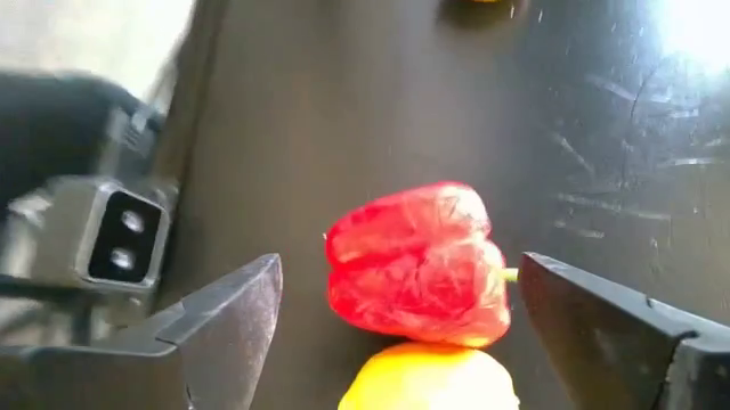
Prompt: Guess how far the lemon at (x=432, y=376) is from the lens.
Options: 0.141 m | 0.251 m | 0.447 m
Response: 0.141 m

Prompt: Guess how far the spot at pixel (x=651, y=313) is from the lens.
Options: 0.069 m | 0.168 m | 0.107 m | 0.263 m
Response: 0.069 m

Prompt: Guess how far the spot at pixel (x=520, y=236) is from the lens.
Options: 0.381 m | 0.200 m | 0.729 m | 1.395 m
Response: 0.200 m

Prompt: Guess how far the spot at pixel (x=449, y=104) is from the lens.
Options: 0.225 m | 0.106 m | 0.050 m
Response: 0.225 m

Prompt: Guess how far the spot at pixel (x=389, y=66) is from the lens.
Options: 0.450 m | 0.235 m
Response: 0.235 m

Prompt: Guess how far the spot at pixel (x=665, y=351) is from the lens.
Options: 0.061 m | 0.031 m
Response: 0.061 m

